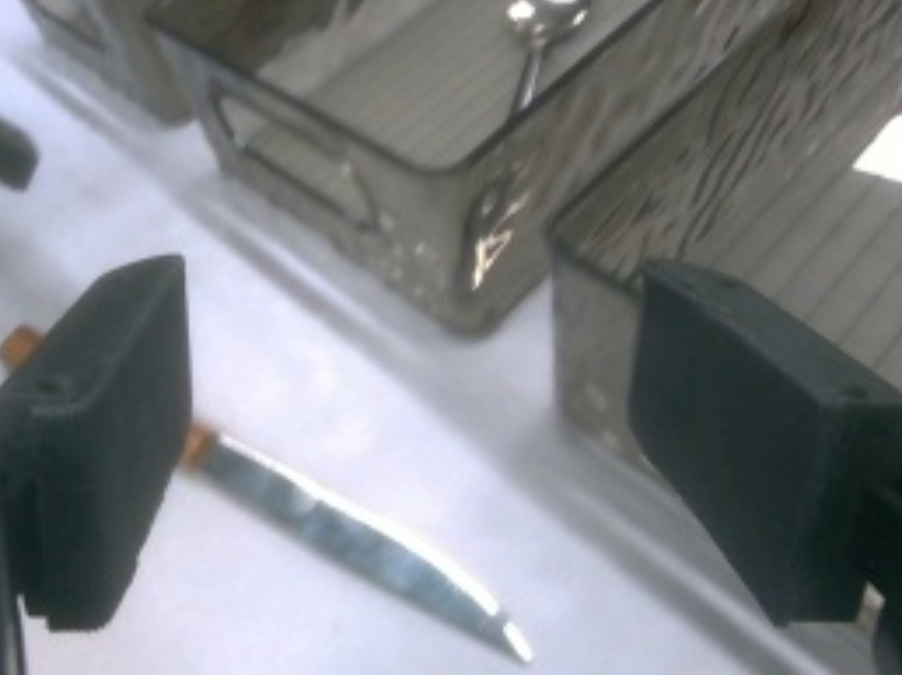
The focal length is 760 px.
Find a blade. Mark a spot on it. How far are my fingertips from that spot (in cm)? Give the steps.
Where the fingertips would meet: pixel (401, 300), depth ≈ 11.2 cm
Blade: pixel (344, 533), depth ≈ 21.2 cm
Ahead = object depth − fingertip depth = 21.2 − 11.2 = 10.0 cm
Right of the fingertips ≈ -0.8 cm
Down from the fingertips ≈ 7.1 cm
Total distance = √(ahead² + right² + down²) = √(10.0² + (-0.8)² + 7.1²) = 12.3 cm
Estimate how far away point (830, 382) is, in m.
0.069
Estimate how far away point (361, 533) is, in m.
0.211
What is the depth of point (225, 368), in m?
0.260
